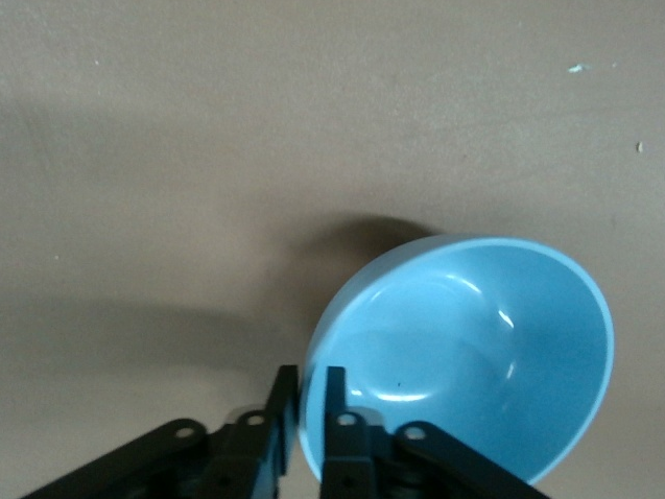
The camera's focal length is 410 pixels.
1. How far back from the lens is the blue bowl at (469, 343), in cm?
It's 19.8 cm away.
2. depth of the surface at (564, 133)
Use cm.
Close to 19.1 cm.
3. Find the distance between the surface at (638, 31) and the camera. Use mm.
It's 184 mm away.
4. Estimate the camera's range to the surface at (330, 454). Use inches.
3.8 in from the camera.
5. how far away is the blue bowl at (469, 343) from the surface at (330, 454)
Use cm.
About 12.2 cm apart.
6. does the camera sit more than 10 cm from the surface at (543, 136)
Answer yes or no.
Yes.
